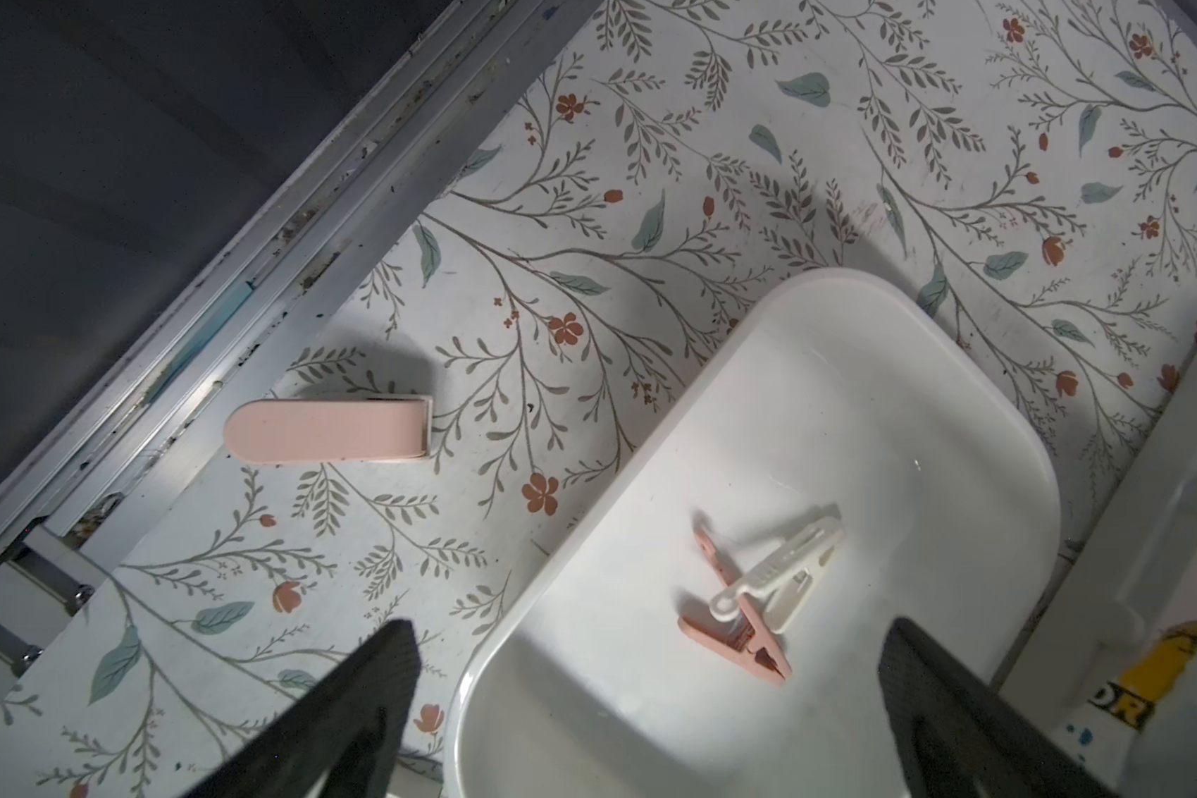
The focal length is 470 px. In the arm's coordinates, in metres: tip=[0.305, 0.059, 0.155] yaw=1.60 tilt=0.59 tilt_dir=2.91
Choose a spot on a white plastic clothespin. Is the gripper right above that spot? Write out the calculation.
White plastic clothespin: pixel (778, 574)
Spot straight below the gripper: (597, 517)
Error right in the picture ≈ 0.082 m
Error up in the picture ≈ -0.024 m
Picture right, in the arm's axes = (cos(yaw), sin(yaw)) = (cos(1.60), sin(1.60)) = (-0.029, 1.000)
Picture up, in the arm's axes = (-sin(yaw), cos(yaw)) = (-1.000, -0.029)
Move = error right × picture right + error up × picture up = 0.082 × (-0.029, 1.000) + (-0.024) × (-1.000, -0.029) = (0.022, 0.083) m
Target = tip + move = (0.305, 0.059) + (0.022, 0.083) = (0.327, 0.142) m
Distance to move = √(0.022² + 0.083²) = 0.086 m
Lined up (within 0.02 m)? 0.086 ≥ 0.02, so no
